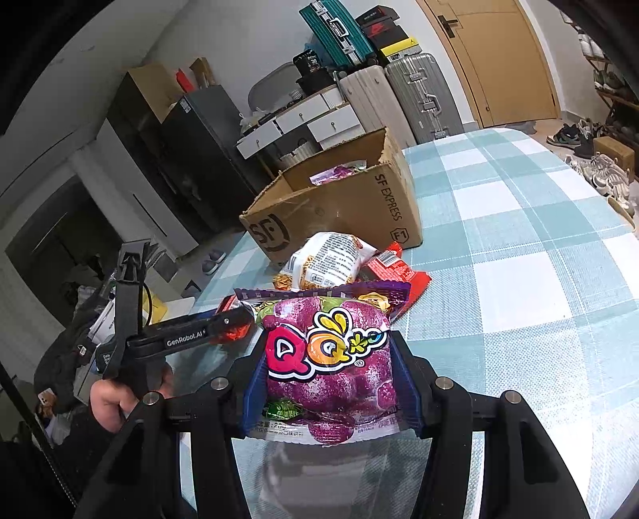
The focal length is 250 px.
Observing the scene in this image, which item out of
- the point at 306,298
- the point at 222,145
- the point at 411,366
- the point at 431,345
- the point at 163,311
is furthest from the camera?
the point at 222,145

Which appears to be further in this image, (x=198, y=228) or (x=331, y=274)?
(x=198, y=228)

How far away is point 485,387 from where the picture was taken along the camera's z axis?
5.09 inches

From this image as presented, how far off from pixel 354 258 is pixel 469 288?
4.39 inches

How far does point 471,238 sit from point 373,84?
69.85 inches

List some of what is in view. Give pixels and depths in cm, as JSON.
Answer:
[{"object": "purple QQ gummy bag", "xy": [329, 359], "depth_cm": 9.5}]

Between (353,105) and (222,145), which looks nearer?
(353,105)

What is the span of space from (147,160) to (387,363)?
3.541m

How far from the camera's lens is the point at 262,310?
113 millimetres

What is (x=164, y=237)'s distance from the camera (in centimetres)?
305.2

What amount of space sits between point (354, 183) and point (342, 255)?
7.2 cm

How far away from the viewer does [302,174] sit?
400 mm

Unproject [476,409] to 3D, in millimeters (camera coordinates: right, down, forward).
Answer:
(48, 44, 62)

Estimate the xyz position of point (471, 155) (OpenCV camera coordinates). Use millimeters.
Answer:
(259, -222, 359)

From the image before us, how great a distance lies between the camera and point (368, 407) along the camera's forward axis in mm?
89

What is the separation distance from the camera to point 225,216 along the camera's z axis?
2.602 meters

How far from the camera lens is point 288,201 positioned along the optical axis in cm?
26.2

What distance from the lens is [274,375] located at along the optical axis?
9.3 cm
